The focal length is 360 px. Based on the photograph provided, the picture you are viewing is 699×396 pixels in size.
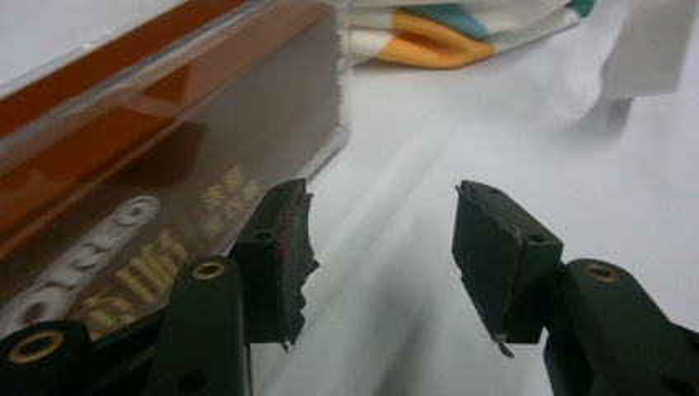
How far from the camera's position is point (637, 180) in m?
0.156

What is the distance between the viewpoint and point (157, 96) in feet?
0.269

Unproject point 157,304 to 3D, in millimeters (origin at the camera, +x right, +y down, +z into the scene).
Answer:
(-51, 28, 95)

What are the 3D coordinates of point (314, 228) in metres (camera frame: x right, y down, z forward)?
(-0.014, 0.012, 0.141)

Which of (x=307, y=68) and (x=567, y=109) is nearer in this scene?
(x=307, y=68)

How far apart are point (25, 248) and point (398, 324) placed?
0.325ft

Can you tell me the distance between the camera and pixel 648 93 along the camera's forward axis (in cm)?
15.6

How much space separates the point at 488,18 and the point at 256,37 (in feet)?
0.461

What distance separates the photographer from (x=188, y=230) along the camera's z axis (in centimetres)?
10.5

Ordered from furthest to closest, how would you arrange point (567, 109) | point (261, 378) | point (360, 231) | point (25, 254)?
point (567, 109) > point (360, 231) > point (261, 378) > point (25, 254)

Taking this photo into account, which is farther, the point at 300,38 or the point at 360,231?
the point at 360,231

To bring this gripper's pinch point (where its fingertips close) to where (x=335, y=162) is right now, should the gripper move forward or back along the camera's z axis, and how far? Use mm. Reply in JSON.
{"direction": "forward", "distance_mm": 48}

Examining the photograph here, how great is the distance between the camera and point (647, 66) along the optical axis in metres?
0.147

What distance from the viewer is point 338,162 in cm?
16.1

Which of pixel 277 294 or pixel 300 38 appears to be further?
pixel 300 38

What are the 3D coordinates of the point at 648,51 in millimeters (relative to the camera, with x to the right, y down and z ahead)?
(120, -59, 143)

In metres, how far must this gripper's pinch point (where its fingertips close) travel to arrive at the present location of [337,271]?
0.029

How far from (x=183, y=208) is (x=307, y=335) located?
5.6 cm

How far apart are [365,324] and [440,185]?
68 millimetres

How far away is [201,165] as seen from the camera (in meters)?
0.101

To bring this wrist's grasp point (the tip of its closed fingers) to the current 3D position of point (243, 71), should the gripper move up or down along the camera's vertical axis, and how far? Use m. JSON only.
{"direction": "up", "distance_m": 0.043}

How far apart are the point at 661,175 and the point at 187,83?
0.192m

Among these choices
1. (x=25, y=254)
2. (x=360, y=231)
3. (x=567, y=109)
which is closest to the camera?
(x=25, y=254)

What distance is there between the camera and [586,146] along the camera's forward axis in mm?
168

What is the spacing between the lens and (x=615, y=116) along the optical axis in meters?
0.181

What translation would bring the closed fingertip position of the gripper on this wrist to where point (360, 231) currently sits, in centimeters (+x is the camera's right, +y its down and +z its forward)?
(-0.5, 0.5, 2.7)
